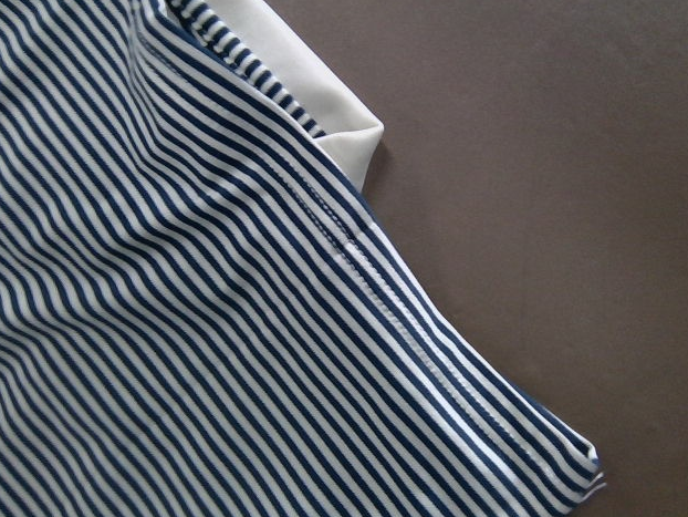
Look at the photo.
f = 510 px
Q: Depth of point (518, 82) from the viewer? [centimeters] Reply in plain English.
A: Along the camera's viewing axis, point (518, 82) is 21.0 cm out.
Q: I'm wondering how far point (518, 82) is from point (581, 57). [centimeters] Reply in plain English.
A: Straight-line distance, point (581, 57) to point (518, 82): 2.7 cm.
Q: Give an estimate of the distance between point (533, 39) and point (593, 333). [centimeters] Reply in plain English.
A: distance from point (533, 39) to point (593, 333) is roughly 12.2 cm
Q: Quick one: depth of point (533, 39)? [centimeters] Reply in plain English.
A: Looking through the camera, point (533, 39) is about 21.0 cm away.
